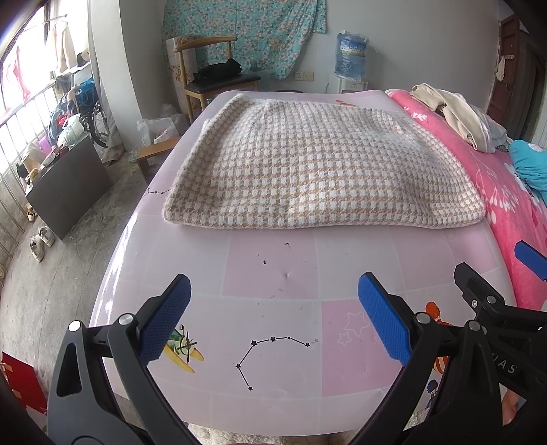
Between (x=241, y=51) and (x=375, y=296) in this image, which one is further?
(x=241, y=51)

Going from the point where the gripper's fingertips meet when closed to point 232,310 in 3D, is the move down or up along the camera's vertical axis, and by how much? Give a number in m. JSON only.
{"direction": "down", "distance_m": 0.055}

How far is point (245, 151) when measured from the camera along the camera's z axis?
0.899 feet

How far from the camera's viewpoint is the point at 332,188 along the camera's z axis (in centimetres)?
23.3

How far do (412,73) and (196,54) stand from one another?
2.004 m

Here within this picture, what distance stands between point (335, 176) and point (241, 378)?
23.5 cm

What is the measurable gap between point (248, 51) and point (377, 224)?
5.904 feet

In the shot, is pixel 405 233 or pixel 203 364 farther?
pixel 405 233

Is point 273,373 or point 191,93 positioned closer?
point 273,373

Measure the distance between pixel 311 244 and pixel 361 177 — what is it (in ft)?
0.325

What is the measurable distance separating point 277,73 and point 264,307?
71.40 inches

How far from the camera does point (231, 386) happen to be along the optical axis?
0.142m

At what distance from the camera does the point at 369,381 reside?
13.7cm

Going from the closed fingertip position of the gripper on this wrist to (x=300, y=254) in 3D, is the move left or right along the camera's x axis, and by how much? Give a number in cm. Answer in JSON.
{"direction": "right", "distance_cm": 2.7}

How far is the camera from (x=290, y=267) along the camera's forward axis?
0.709ft

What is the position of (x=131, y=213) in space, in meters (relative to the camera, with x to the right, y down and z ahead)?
(-0.763, -0.030, 0.923)

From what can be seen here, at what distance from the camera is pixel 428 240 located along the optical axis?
0.228 m

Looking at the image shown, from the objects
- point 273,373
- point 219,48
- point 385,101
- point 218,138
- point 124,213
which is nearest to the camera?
point 273,373

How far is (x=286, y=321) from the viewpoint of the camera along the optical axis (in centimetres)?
18.2

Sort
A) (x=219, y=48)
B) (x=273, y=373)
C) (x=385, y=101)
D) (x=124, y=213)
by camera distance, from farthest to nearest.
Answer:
(x=219, y=48) → (x=124, y=213) → (x=385, y=101) → (x=273, y=373)

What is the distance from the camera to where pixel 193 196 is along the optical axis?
24.3cm

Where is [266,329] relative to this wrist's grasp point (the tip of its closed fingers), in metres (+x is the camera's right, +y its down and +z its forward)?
(-0.008, 0.069, 0.047)

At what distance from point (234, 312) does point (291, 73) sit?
1894 millimetres

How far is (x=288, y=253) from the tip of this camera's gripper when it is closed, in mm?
97

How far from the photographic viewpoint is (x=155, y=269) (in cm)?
21.5

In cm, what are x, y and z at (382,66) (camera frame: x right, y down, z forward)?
(98.1, -140.2, 137.1)

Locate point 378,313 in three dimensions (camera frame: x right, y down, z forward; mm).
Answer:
(47, 43, 80)
